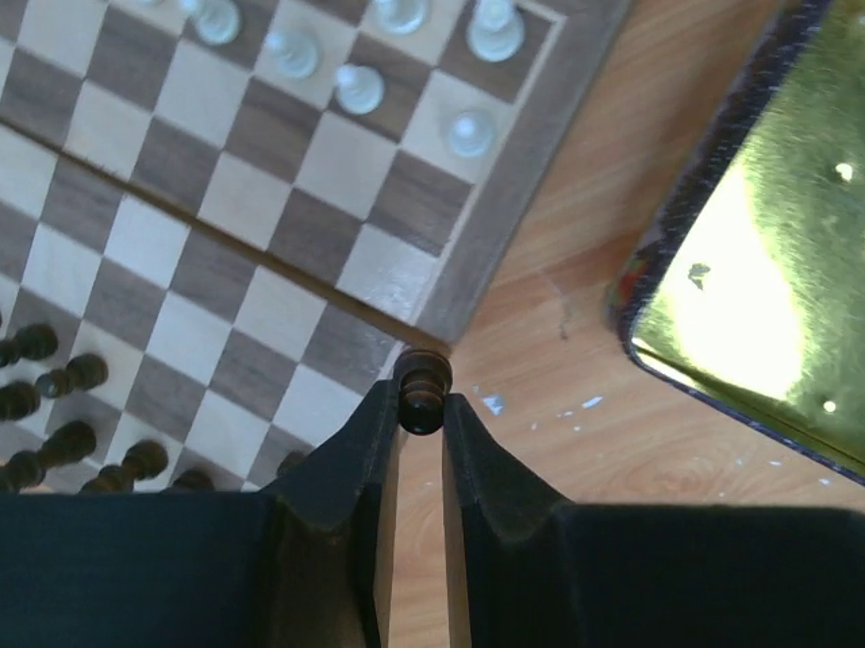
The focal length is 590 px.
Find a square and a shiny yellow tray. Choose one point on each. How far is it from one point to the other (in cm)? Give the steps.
Square: at (348, 161), depth ≈ 21.5 cm
Shiny yellow tray: at (802, 296), depth ≈ 22.3 cm
Offset in the image plane ≈ 18.1 cm
Depth offset = 22.3 − 21.5 = 0.8 cm
Straight-line distance = √(offset in the image plane² + depth offset²) = √(18.1² + 0.8²) = 18.1 cm
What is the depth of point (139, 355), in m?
0.244
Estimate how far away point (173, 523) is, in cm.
3.3
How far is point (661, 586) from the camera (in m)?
0.031
